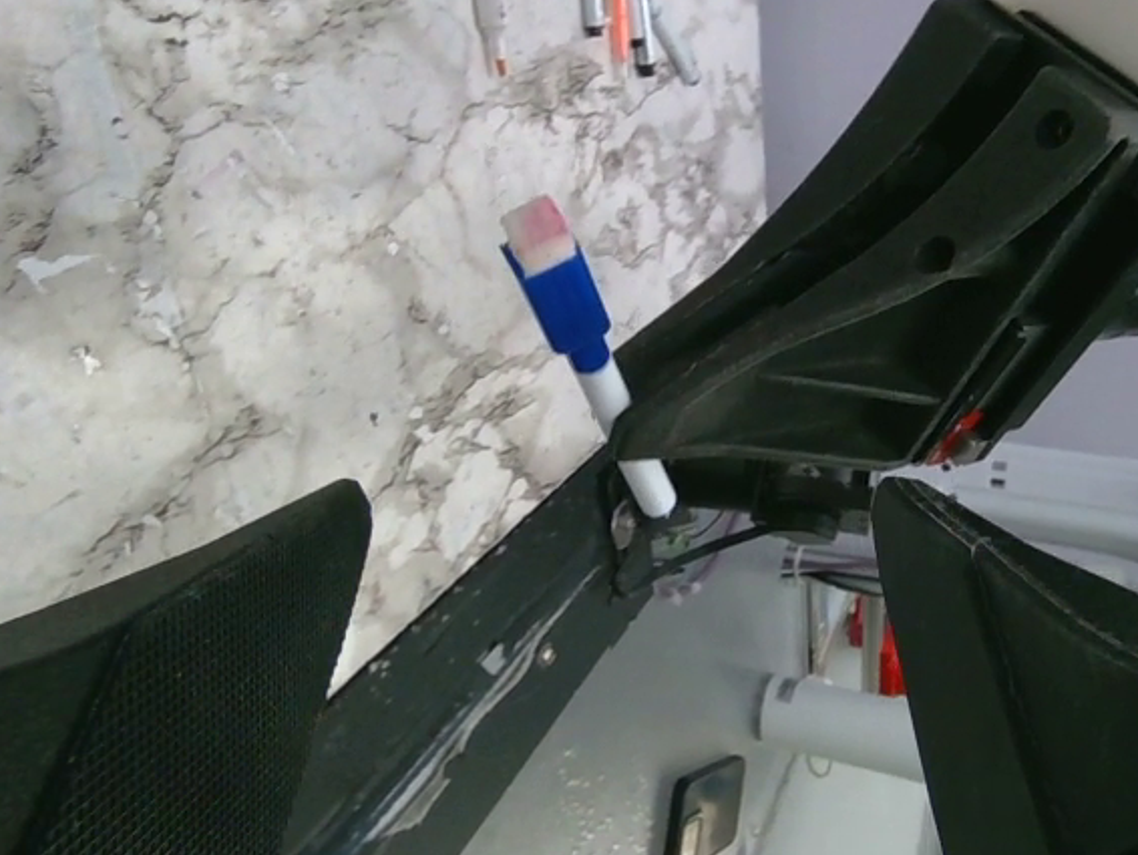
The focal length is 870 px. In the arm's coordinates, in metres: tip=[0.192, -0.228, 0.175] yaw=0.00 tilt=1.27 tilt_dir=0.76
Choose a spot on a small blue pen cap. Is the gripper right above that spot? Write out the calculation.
Small blue pen cap: at (561, 290)
Where the gripper would land: (9, 421)
Error right in the image ≈ 0.009 m
Error up in the image ≈ 0.034 m
Image right, in the arm's axes = (cos(yaw), sin(yaw)) = (cos(0.00), sin(0.00)) = (1.000, 0.000)
Image up, in the arm's axes = (-sin(yaw), cos(yaw)) = (0.000, 1.000)
Move = error right · image right + error up · image up = 0.009 · (1.000, 0.000) + 0.034 · (0.000, 1.000) = (0.009, 0.034) m
Goal = tip + move = (0.192, -0.228) + (0.009, 0.034) = (0.201, -0.194) m
Length of the move = √(0.009² + 0.034²) = 0.035 m
Lined up (within 0.02 m)? 0.035 ≥ 0.02, so no
